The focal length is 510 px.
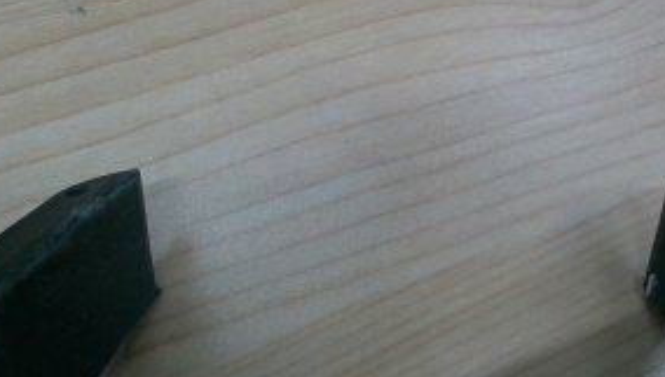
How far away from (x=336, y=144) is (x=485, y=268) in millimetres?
41

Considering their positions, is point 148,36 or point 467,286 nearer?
point 467,286

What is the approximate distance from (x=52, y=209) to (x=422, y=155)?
0.070m

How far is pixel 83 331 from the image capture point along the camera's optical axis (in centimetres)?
7.0

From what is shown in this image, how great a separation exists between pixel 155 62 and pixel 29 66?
1.18 inches

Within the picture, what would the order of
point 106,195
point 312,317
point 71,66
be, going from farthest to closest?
point 71,66 > point 312,317 > point 106,195

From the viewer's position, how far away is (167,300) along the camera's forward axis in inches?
3.91

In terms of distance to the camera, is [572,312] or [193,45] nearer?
[572,312]

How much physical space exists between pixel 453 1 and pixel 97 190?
0.095 m

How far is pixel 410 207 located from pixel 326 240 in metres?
0.019

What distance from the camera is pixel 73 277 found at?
0.068 m

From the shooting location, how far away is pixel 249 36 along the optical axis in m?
0.124

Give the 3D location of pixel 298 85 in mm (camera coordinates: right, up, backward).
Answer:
(-8, 24, -118)

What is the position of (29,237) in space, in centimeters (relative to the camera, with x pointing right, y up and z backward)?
(-3.8, -0.6, -6.6)

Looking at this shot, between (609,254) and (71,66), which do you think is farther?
(71,66)

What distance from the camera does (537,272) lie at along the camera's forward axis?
99 millimetres

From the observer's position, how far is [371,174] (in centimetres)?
10.8

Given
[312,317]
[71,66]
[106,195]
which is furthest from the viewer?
[71,66]

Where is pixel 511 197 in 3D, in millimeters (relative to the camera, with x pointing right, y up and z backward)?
(38, -2, -105)

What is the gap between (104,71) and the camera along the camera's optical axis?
12.1 cm

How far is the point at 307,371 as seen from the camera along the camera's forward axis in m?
0.093

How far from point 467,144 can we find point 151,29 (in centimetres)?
8.1

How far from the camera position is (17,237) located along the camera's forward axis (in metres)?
0.066
